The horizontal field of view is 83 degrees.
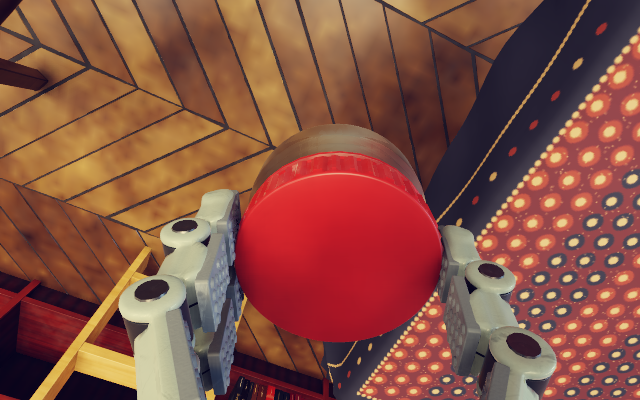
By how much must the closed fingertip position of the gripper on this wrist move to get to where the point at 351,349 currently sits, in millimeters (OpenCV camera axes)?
(38, 193, 372)

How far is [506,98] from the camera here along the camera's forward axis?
0.38 meters

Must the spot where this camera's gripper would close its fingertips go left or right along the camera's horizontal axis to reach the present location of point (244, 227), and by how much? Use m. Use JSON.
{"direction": "left", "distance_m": 0.033}

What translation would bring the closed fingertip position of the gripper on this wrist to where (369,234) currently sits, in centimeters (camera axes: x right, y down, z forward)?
(1.0, -0.8, -1.9)

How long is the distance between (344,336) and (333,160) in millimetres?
73

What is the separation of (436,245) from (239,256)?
7.0cm

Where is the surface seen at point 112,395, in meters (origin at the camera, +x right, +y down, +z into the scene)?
(-0.799, 0.753, 1.400)

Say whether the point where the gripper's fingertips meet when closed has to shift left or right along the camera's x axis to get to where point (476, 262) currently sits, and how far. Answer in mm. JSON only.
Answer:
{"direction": "right", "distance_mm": 45}

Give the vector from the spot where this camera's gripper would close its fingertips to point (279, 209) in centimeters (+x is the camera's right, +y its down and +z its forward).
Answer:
(-2.1, -1.6, -2.2)

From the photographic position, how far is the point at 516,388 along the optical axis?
8.0 cm

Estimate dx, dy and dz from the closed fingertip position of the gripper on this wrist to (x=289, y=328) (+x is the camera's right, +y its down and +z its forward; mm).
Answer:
(-19, 32, 2)

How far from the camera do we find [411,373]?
44.0cm

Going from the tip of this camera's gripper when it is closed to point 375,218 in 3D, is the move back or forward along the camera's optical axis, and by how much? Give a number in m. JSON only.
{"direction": "back", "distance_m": 0.022}

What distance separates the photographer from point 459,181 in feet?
1.38

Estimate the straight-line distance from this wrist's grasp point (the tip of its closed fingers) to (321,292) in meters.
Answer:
0.02

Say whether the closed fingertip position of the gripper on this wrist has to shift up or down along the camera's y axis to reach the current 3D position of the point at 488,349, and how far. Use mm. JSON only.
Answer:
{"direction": "down", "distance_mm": 19}

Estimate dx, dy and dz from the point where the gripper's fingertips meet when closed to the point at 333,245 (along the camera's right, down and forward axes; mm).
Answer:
(-2, -4, -17)

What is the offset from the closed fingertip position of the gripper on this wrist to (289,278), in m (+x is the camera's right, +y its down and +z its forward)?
(-0.018, 0.010, -0.010)

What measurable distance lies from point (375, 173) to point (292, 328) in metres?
0.07

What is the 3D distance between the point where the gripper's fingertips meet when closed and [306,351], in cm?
145.3
